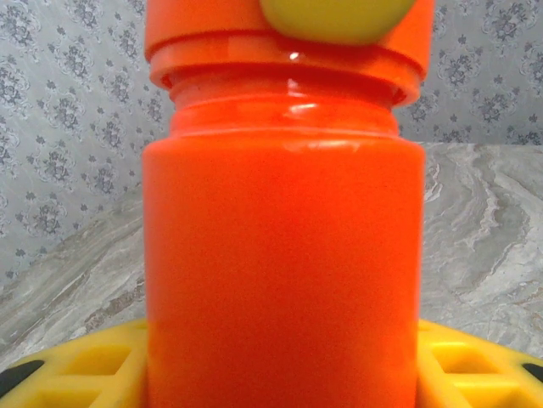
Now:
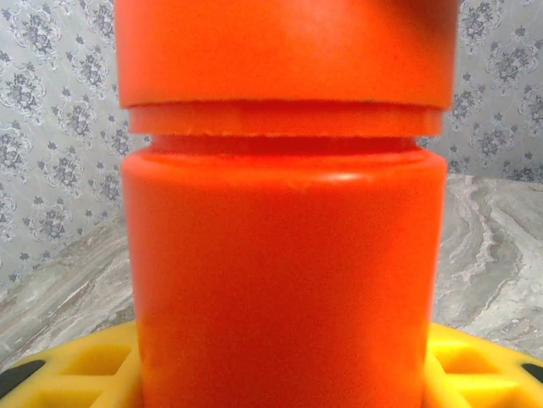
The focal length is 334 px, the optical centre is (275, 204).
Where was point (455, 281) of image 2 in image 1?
[458, 249]
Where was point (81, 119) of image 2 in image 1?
[68, 112]
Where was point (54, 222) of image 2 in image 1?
[48, 217]
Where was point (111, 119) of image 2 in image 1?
[100, 111]
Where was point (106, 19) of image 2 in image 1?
[87, 9]
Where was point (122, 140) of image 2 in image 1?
[113, 132]
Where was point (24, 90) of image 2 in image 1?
[6, 84]
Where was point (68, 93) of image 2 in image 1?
[53, 86]
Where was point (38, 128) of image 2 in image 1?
[25, 122]
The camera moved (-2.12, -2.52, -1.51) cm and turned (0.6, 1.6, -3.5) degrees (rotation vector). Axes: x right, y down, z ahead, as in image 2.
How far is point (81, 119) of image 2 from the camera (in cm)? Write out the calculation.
Same point in image 1: (68, 112)
Lens distortion: small
With the camera's turn undone = (68, 112) rotated by (-0.6, -1.6, 3.5) degrees = (62, 101)
Shift in x = 62 - 81 = -19 px
Pixels from centre = 62 - 275 = -213 px
Depth = (focal length * move right - pixels from centre * move ahead) / shift = (334 * (-2.12) - (-213) * (-1.51)) / (-19) = (-708.08 - 321.63) / (-19) = -1029.71 / (-19) = 54.2 cm
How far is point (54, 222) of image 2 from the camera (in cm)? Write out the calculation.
Same point in image 1: (48, 217)
Lens distortion: small
With the camera's turn undone = (48, 217) rotated by (-0.6, -1.6, 3.5) degrees = (34, 206)
Shift in x = 34 - 54 = -20 px
Pixels from centre = 34 - 275 = -241 px
Depth = (focal length * move right - pixels from centre * move ahead) / shift = (334 * (-2.12) - (-241) * (-1.51)) / (-20) = (-708.08 - 363.91) / (-20) = -1071.99 / (-20) = 53.6 cm
